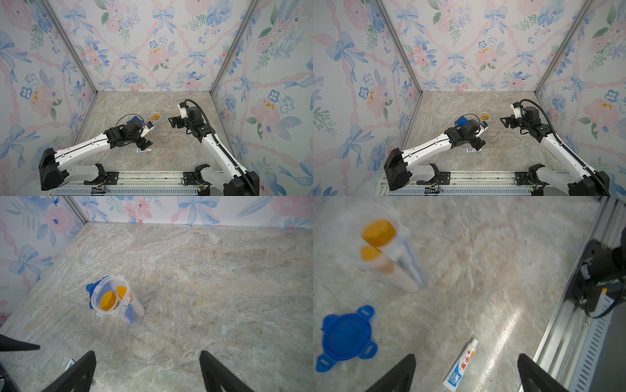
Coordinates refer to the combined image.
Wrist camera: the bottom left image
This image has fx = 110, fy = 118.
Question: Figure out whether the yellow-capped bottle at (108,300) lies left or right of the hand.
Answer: left

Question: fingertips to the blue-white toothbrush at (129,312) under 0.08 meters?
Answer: no

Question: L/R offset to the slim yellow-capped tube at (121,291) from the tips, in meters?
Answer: left 0.064

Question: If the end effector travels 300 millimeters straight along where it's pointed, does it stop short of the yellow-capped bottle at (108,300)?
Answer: no

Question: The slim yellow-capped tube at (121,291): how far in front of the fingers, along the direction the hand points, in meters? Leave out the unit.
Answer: 0.155

